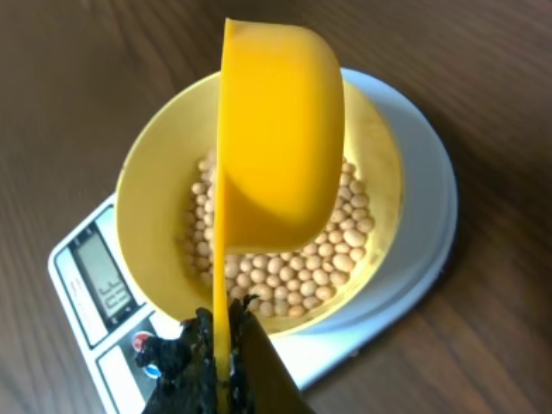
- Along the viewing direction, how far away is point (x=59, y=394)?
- around 10.0 inches
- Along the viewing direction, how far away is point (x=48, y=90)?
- around 14.0 inches
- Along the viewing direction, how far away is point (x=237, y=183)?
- around 4.1 inches
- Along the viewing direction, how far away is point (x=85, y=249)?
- around 10.5 inches
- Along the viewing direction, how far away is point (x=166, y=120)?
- around 8.2 inches
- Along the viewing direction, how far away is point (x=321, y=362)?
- around 8.3 inches
